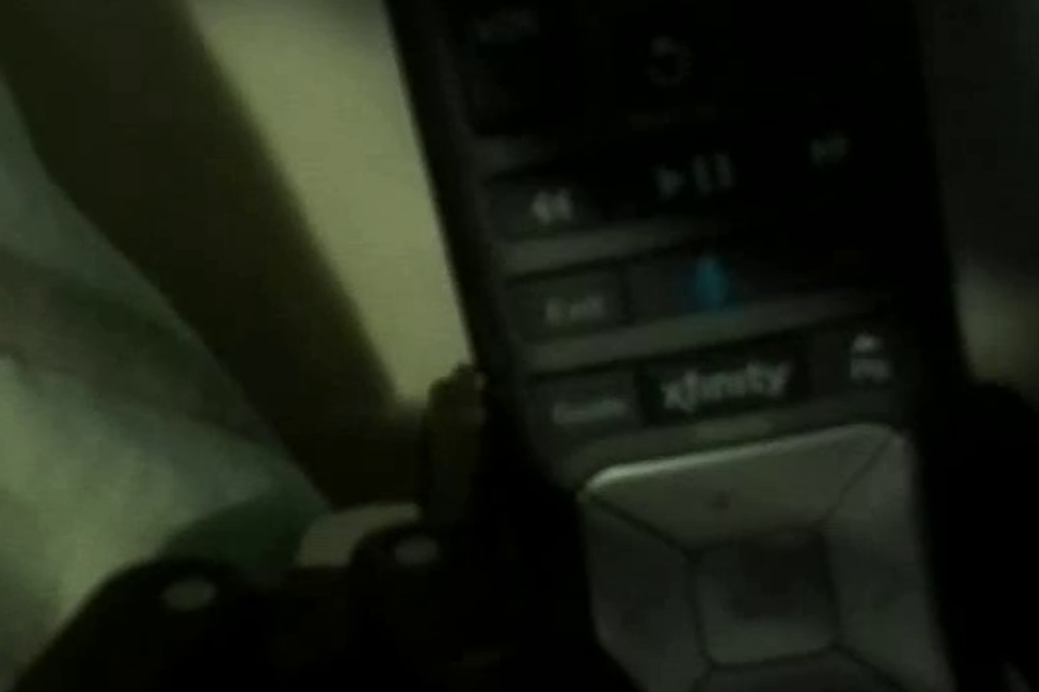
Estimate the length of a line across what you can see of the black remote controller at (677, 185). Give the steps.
Real size: about 4.4 cm
Endpoints: (449, 241), (924, 126)
Size in the image = sqrt((924 - 449)^2 + (241 - 126)^2) = 489 px
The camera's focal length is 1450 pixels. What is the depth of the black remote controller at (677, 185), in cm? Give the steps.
Depth = focal length * real size / size in the image = 1450 * 4.4 / 489 = 13.0 cm
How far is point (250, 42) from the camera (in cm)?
16.2
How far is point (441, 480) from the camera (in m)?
0.141
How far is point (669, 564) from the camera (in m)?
0.141
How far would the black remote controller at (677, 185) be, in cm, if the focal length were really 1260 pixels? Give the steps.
Depth = focal length * real size / size in the image = 1260 * 4.4 / 489 = 11.3 cm
